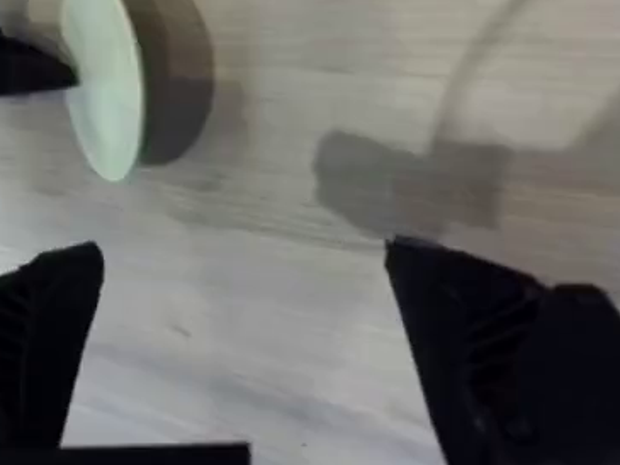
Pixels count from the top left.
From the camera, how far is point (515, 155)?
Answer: 28.1 cm
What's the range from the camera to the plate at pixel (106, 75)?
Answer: 32.5 cm
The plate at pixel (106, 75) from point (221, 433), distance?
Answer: 23.4 cm
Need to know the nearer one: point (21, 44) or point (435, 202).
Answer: Point (435, 202)
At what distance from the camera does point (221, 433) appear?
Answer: 40.0 cm
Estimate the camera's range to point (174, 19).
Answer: 32.8 cm
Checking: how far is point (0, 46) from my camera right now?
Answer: 35.7 cm
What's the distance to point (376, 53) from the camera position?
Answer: 29.2 cm
